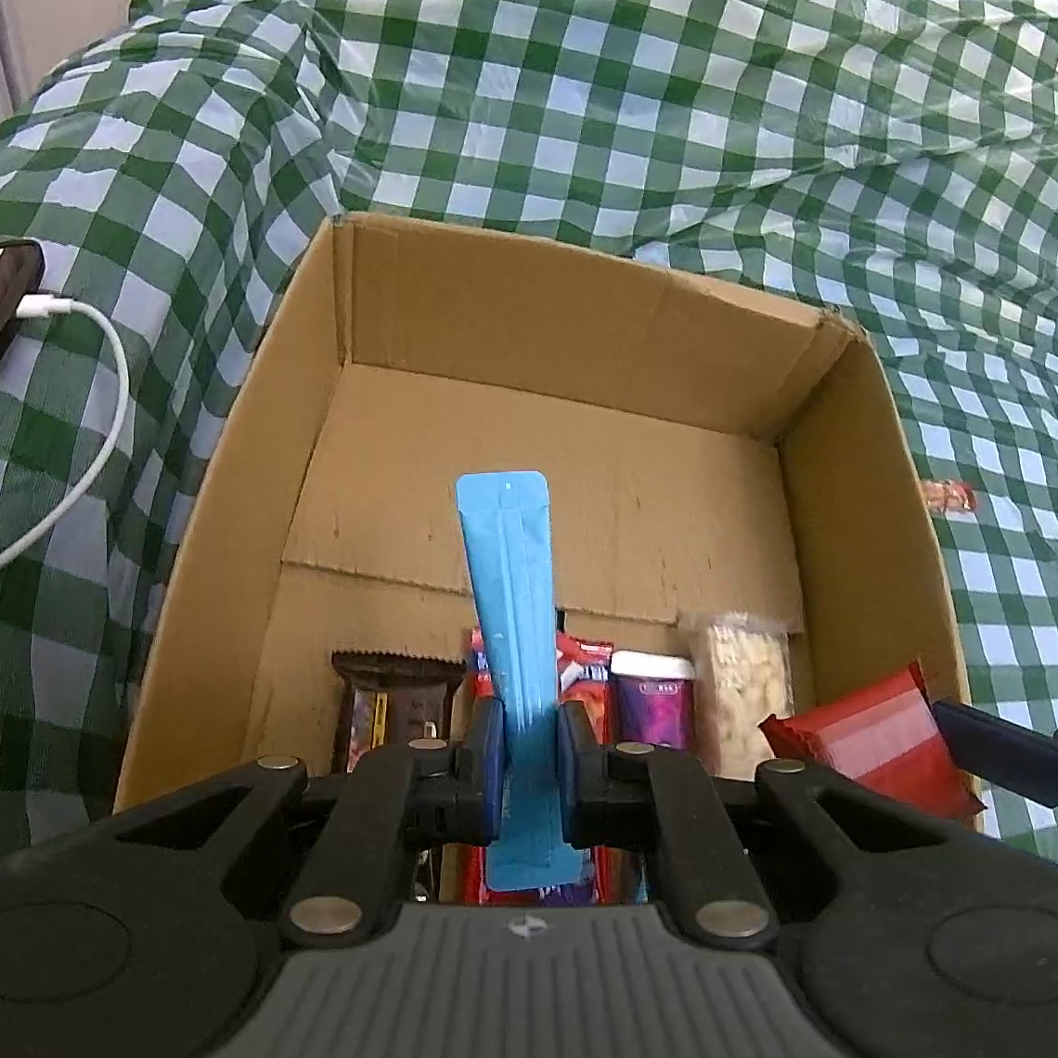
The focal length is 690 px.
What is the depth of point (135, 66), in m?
0.301
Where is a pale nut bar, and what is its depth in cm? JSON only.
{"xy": [743, 691], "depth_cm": 28.9}
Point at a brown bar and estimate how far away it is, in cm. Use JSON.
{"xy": [390, 698], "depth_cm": 27.0}
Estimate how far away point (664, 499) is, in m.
0.368
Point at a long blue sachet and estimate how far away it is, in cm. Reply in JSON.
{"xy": [509, 594], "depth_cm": 16.6}
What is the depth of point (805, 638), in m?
0.338
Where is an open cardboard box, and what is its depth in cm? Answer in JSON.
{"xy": [859, 502], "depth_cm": 31.4}
